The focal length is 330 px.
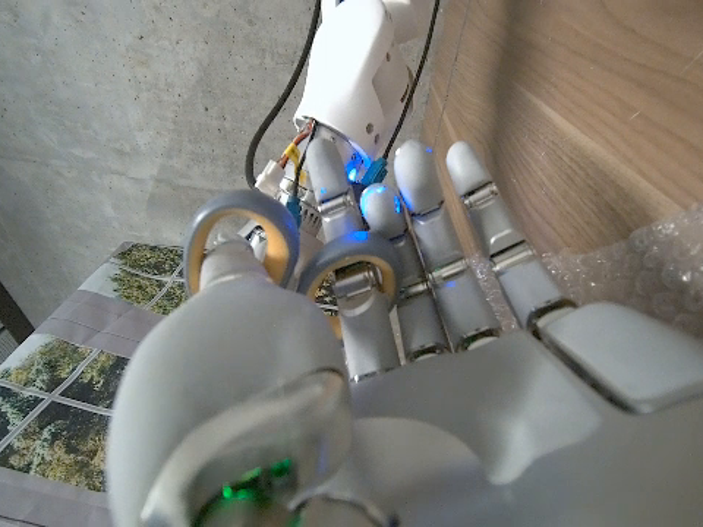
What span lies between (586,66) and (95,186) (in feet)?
4.214

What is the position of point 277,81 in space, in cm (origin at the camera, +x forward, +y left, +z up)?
(84.6, 18.5, 42.5)

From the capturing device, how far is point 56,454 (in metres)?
0.565

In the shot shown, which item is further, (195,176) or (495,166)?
(195,176)

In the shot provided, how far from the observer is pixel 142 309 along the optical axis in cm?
85.6

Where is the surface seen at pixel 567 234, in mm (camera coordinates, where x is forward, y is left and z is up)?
(217, -147, 18)

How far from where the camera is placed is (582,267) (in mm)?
198

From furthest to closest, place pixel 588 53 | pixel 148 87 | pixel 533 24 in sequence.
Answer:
pixel 148 87 → pixel 533 24 → pixel 588 53

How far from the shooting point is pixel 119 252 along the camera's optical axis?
3.313 feet

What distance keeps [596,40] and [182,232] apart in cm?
118.2

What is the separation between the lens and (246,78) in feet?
2.782

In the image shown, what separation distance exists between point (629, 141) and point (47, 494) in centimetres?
81.7

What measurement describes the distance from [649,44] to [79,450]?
850mm

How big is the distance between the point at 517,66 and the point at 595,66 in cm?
13.4

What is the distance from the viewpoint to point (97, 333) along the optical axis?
76.6cm

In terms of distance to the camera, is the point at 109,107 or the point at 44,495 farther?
the point at 109,107

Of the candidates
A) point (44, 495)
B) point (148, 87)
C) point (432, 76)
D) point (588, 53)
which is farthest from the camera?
point (148, 87)

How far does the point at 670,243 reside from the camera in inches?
5.67

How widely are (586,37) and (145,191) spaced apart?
1.164 m

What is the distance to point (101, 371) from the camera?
2.286ft

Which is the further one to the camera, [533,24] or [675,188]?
[533,24]

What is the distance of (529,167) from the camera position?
0.921 ft

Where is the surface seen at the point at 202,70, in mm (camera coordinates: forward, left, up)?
(848, 372, 445)
